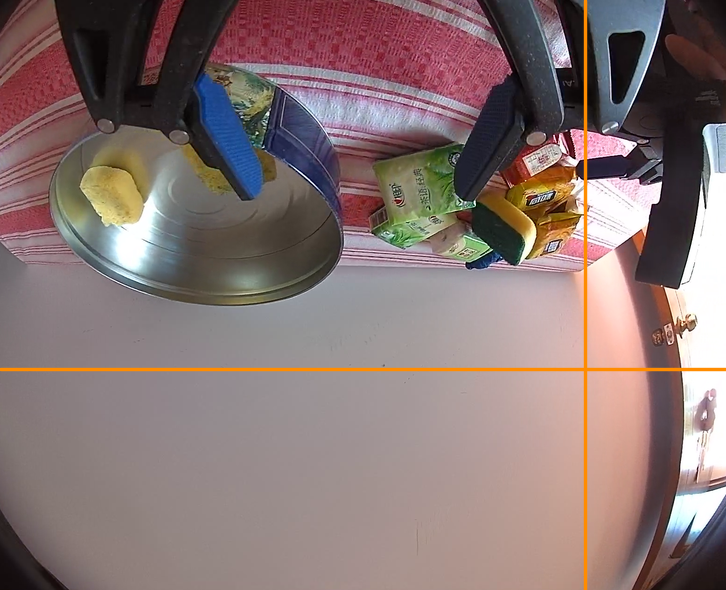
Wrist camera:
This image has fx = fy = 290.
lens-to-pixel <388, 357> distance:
37.2 centimetres.
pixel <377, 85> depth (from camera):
15.0 centimetres.
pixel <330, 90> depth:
15.1 centimetres.
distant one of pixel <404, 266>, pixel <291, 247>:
Pixel <404, 266>.
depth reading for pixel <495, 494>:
32.4 centimetres.
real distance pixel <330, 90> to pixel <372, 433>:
35.5 centimetres.
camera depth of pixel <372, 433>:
33.0 centimetres.
